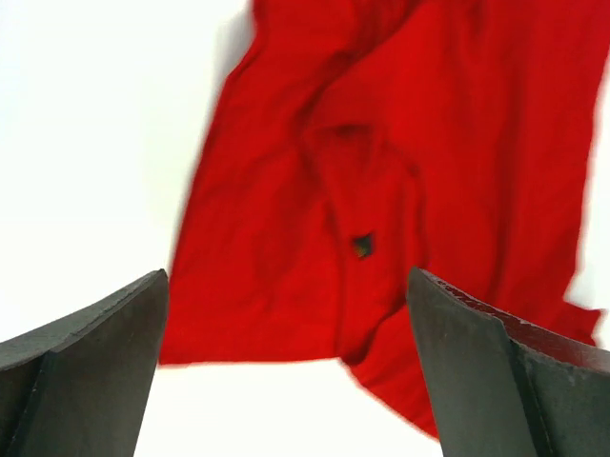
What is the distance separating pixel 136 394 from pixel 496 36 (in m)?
0.310

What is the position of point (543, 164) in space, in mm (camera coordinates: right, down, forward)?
(186, -50, 325)

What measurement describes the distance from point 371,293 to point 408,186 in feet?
0.263

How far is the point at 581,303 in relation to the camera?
38.2 cm

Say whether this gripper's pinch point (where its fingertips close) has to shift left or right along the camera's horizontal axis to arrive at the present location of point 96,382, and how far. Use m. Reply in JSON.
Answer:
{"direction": "left", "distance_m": 0.041}

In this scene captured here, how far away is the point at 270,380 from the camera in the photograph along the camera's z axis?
11.22 inches

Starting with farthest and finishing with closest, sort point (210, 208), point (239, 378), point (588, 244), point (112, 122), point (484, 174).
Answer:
point (588, 244) > point (484, 174) > point (239, 378) > point (210, 208) > point (112, 122)

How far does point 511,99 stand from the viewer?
1.008 ft

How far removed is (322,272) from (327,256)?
12mm

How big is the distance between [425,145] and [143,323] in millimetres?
232

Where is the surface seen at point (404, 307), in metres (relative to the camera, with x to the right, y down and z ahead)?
(0.073, 0.059, 0.306)

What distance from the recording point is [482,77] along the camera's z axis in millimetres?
295

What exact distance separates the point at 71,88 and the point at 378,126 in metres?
0.182

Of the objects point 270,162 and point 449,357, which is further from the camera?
point 270,162

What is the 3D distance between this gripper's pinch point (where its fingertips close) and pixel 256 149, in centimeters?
12.3

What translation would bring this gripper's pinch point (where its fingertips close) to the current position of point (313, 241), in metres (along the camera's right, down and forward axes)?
(0.011, -0.011, 0.124)

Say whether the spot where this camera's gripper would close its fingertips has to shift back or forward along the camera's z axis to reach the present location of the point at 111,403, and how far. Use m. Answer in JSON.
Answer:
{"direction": "back", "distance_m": 0.050}

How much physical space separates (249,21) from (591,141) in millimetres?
284

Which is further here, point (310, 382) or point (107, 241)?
point (310, 382)

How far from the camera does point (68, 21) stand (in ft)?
0.671

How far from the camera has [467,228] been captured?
0.312 m

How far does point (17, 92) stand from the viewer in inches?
7.99

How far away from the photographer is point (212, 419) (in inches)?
10.84

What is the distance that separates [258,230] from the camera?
260 mm

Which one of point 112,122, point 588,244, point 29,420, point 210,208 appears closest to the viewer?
point 29,420

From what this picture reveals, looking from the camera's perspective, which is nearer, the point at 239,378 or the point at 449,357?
the point at 449,357

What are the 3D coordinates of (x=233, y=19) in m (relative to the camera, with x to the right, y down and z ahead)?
(-0.041, -0.119, 0.232)
